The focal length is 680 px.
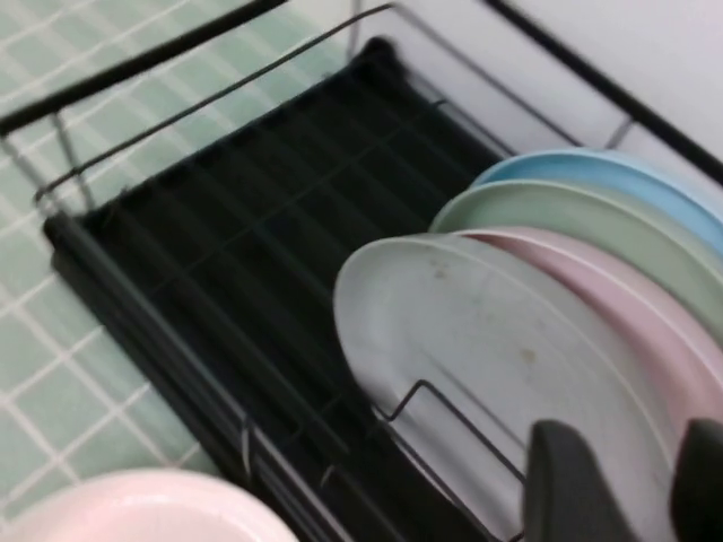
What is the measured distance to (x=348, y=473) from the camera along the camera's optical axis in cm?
38.6

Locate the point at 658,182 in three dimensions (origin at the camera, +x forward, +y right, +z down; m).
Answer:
(0.290, 0.129, -0.041)

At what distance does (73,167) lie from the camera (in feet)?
1.595

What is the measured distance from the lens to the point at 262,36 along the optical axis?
575 mm

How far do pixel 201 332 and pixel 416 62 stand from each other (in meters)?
0.272

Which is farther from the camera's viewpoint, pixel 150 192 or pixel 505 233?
pixel 150 192

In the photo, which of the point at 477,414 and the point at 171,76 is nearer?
the point at 477,414

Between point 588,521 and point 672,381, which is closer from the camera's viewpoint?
point 588,521

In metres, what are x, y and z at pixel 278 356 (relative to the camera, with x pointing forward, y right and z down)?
(0.420, -0.046, 0.047)

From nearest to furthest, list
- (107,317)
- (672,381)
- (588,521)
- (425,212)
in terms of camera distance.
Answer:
(588,521) → (672,381) → (107,317) → (425,212)

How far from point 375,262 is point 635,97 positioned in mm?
200

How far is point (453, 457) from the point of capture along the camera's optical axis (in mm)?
387

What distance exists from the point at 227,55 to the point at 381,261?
313mm

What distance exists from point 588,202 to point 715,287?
5.9 centimetres

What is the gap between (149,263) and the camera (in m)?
0.444

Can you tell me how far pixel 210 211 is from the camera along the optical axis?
469 millimetres

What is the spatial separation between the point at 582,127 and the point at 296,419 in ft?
0.867

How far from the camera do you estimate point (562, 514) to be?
0.081 meters

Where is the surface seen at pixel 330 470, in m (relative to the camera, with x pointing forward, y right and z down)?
(0.387, -0.012, 0.108)

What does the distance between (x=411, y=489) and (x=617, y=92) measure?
26.4 centimetres

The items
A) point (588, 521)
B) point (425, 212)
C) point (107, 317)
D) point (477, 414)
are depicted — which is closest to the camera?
point (588, 521)

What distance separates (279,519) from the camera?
0.362 metres

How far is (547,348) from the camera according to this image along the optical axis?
0.290 m
